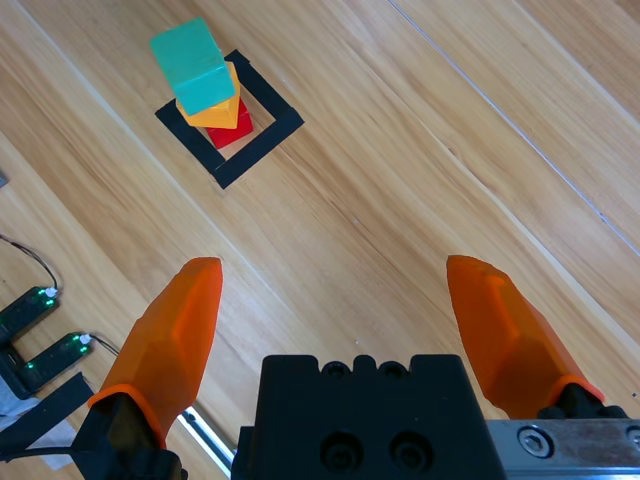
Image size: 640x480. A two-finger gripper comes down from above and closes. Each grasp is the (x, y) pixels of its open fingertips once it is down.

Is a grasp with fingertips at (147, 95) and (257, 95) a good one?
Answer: Yes

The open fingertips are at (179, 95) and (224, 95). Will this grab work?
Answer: No

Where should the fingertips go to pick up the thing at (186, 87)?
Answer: [[161, 97], [238, 62]]

